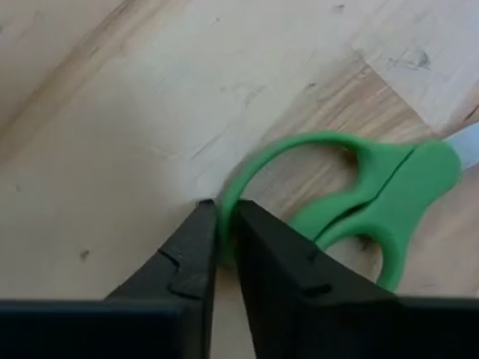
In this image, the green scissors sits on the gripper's right.
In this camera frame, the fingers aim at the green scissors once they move up.
